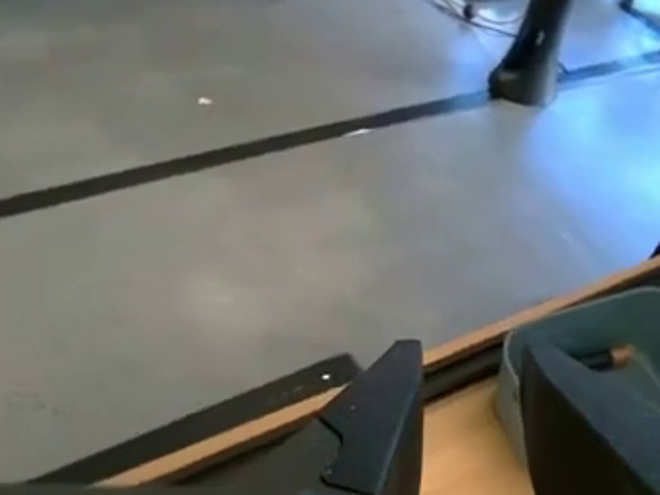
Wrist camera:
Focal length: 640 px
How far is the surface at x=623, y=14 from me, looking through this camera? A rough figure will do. 2.8m
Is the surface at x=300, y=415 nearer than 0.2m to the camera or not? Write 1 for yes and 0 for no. 0
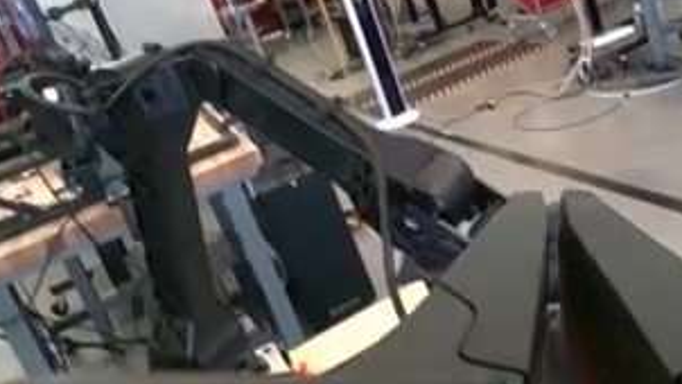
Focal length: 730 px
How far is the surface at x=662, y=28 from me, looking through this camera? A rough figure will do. 3.7m
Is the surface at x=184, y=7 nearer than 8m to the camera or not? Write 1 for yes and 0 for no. 1
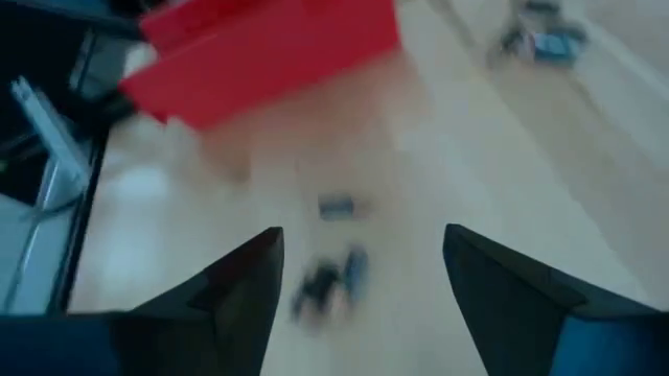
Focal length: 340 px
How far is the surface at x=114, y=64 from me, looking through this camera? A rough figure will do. 0.6m
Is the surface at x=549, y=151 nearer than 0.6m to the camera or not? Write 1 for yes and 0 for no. 1
